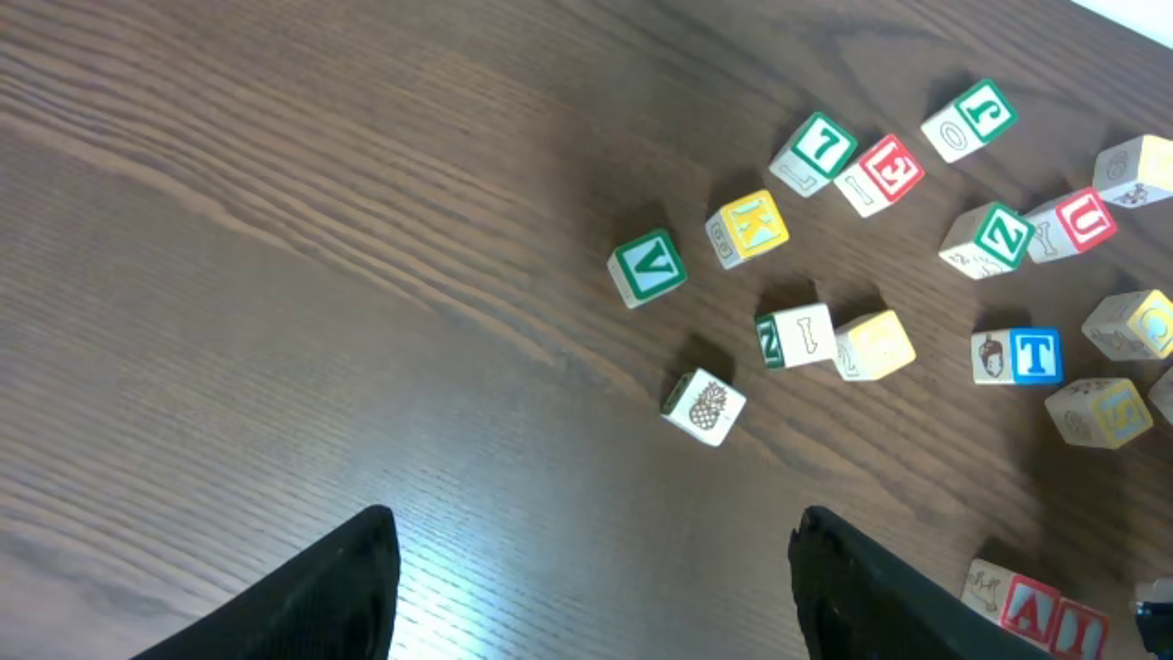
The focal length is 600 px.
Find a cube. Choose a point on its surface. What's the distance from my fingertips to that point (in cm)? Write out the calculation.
Where the fingertips would meet: at (585, 541), depth ≈ 9.5 cm
Cube: at (979, 116), depth ≈ 33.6 cm
Forward = object depth − fingertip depth = 33.6 − 9.5 = 24.1 cm
Right of the fingertips ≈ 22.2 cm
Down from the fingertips ≈ -15.6 cm
Straight-line distance = √(forward² + right² + down²) = √(24.1² + 22.2² + (-15.6)²) = 36.3 cm
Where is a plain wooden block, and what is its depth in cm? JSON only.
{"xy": [1096, 409], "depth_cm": 32.6}
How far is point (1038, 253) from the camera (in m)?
0.358
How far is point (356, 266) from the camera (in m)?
0.324
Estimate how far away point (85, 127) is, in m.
0.318
